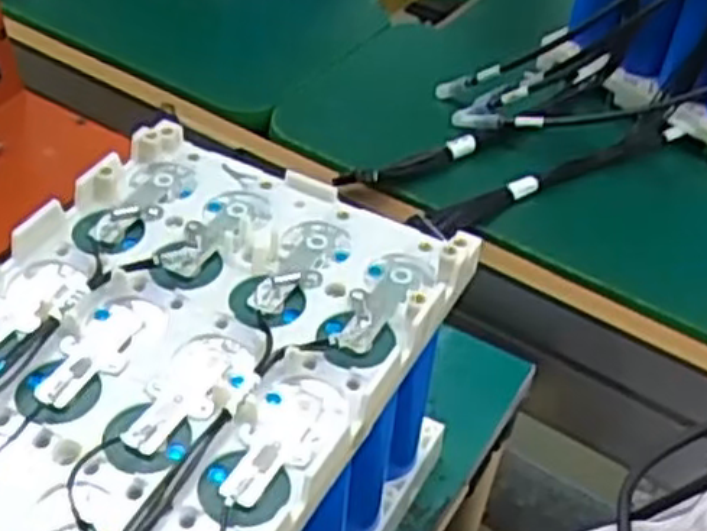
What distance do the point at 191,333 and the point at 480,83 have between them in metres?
0.405

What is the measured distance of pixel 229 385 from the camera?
38.6 centimetres

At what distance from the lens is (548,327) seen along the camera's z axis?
0.636m

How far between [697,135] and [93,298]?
1.632 feet

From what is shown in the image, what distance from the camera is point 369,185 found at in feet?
2.188

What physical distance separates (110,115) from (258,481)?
474 millimetres

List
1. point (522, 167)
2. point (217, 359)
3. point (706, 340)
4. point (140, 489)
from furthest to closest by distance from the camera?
point (522, 167)
point (706, 340)
point (217, 359)
point (140, 489)

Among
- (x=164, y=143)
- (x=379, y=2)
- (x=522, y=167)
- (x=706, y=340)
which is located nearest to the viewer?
(x=164, y=143)

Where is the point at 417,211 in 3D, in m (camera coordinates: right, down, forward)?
(0.041, -0.035, 0.652)

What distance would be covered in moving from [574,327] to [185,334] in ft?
0.986

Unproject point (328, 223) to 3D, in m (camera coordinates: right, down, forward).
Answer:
(-0.012, -0.019, 0.466)

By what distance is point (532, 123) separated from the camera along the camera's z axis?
713mm

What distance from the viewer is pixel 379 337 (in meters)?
0.419

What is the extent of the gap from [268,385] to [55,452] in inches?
3.29

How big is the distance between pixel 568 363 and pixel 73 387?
14.29 inches

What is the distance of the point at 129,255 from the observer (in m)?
0.440

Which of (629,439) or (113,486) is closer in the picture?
(113,486)

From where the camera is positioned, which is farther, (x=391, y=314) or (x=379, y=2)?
(x=379, y=2)

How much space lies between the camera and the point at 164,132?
19.25 inches

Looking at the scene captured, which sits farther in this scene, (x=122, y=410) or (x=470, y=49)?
(x=470, y=49)

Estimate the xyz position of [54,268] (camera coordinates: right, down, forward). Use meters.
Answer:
(-0.132, 0.001, 0.432)

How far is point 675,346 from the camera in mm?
596

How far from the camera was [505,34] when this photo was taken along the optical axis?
0.908 meters
